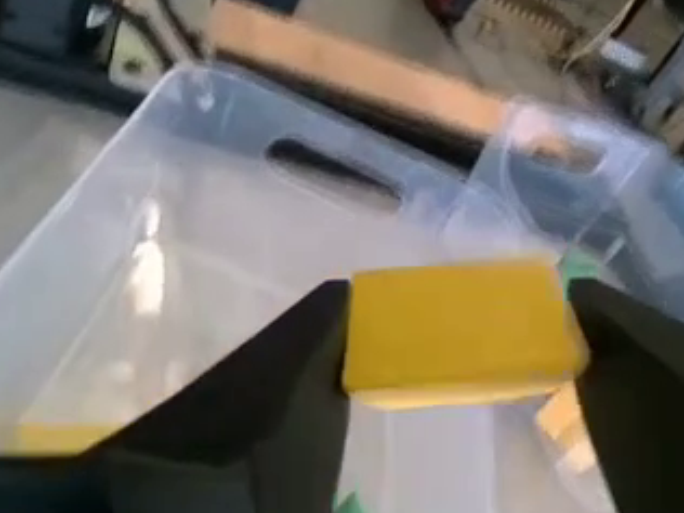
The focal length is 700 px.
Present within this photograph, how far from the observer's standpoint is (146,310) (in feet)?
0.897

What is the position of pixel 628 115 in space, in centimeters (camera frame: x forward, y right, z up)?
(350.8, 148.6, 72.7)

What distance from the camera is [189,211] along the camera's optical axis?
325 mm

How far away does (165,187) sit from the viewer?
328 millimetres

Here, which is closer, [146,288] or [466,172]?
[146,288]

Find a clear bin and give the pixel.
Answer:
(165,284)

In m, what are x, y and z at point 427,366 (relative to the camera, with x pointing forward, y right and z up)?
(0.093, 0.011, -0.014)

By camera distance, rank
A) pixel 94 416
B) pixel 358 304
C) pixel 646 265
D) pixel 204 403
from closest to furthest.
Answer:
pixel 204 403 < pixel 358 304 < pixel 94 416 < pixel 646 265

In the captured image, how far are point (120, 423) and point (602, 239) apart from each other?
32.1cm

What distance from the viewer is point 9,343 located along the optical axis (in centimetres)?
24.2

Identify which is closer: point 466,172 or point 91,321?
point 91,321

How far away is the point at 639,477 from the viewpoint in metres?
0.082

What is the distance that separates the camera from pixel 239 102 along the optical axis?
0.270m

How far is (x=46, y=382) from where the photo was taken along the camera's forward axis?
0.776 feet

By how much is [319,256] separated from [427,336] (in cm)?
24.6

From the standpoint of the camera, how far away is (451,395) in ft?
0.311

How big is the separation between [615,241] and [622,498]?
37.9cm

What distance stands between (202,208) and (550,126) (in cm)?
20.2
